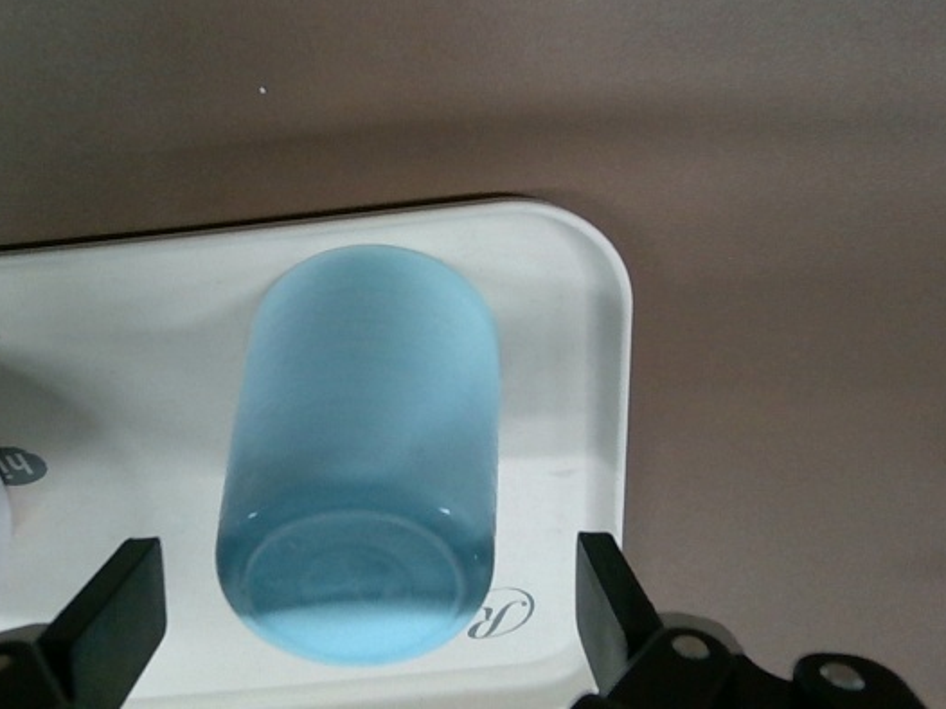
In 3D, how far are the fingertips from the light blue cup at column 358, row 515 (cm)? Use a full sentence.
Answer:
Measured at the fingertips, my distance to the light blue cup at column 358, row 515 is 4.1 cm.
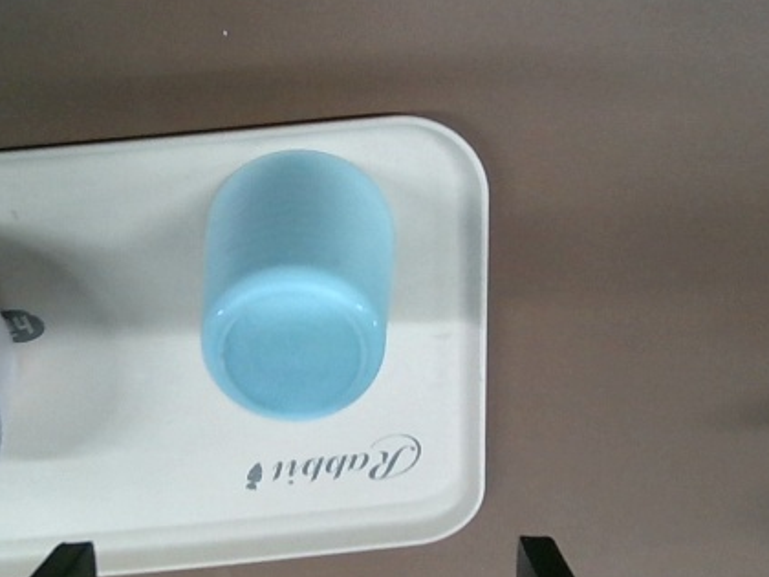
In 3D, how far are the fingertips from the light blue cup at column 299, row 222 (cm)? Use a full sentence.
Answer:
Measured at the fingertips, my distance to the light blue cup at column 299, row 222 is 9.8 cm.
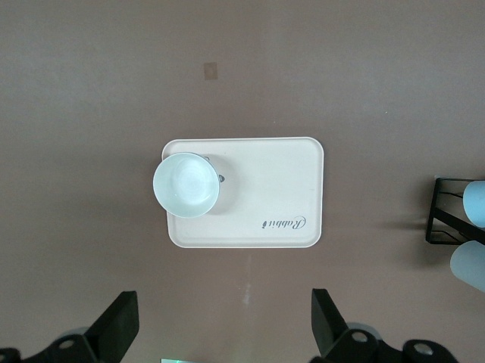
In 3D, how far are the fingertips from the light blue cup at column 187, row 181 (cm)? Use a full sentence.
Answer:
Measured at the fingertips, my distance to the light blue cup at column 187, row 181 is 41.6 cm.
